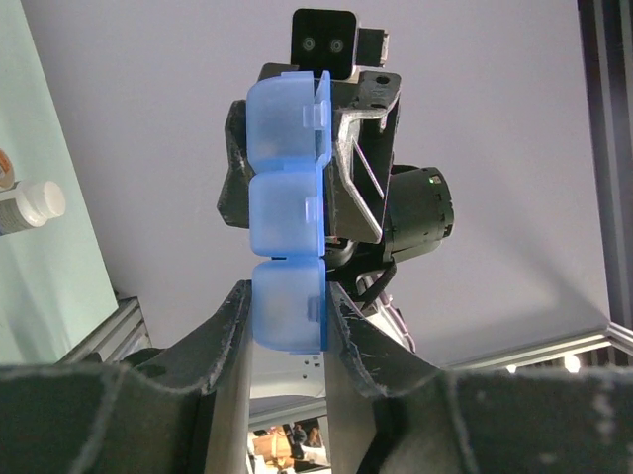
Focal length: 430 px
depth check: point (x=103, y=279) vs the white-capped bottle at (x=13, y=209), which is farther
point (x=103, y=279)

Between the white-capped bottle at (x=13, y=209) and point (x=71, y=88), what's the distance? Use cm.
41.3

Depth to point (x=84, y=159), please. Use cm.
74.5

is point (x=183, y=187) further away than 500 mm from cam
yes

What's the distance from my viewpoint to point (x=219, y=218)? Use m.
0.792

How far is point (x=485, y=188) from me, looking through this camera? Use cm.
83.0

